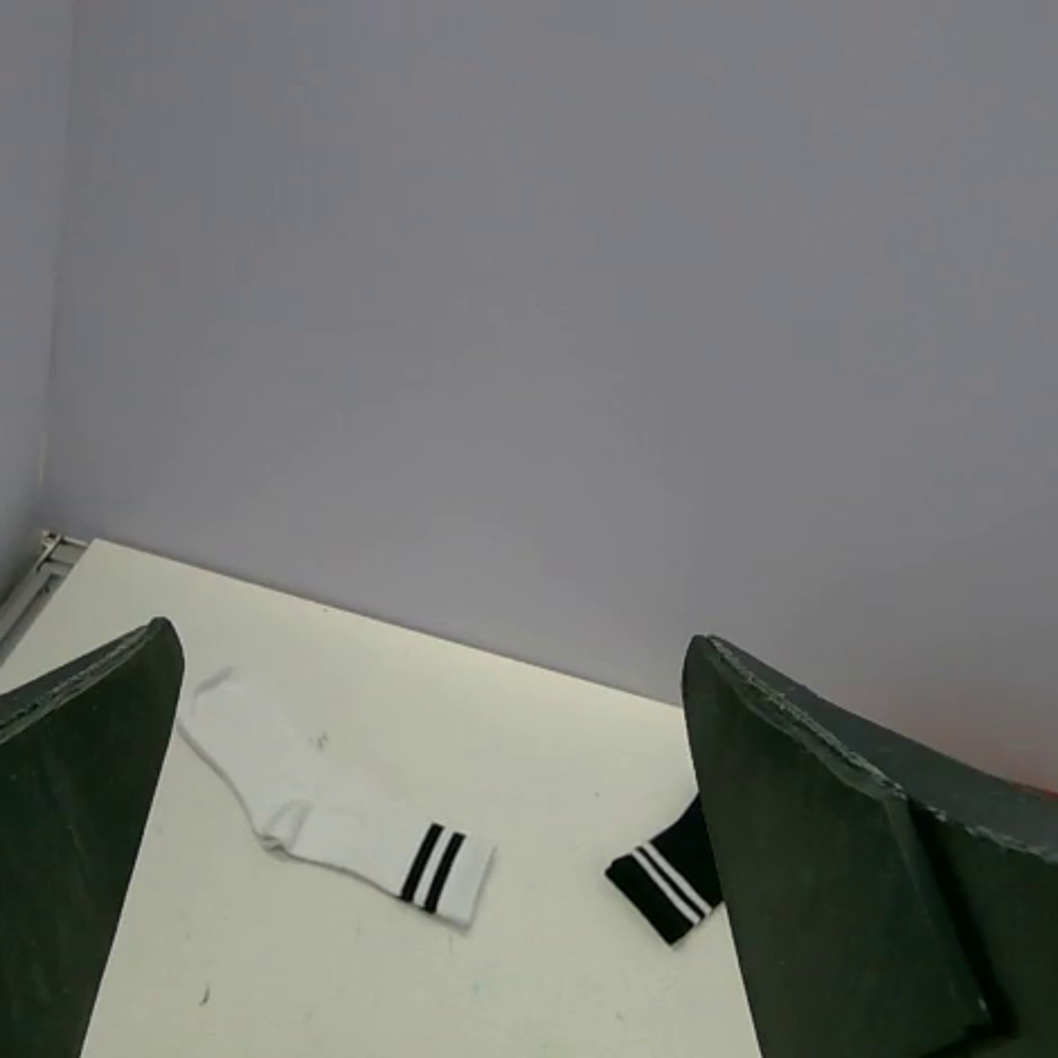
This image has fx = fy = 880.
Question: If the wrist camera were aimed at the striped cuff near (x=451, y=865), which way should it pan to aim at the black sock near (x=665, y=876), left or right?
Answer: right

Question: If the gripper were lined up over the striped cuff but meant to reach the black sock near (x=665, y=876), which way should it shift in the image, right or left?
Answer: right

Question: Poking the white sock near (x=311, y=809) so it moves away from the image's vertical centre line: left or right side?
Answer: right

